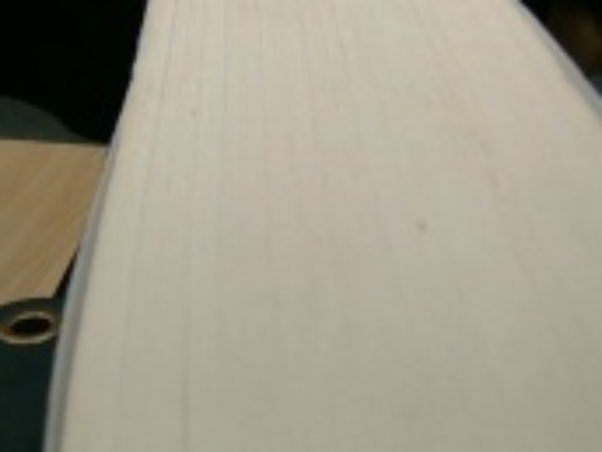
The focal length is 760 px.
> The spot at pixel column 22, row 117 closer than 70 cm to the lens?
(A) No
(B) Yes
A
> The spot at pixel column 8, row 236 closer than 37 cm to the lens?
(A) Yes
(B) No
B
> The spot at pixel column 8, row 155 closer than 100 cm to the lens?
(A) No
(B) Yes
B
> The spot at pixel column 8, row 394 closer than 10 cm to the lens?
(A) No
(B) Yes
B
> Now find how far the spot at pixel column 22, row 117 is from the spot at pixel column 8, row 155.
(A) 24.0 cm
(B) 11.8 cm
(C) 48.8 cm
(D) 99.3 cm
D
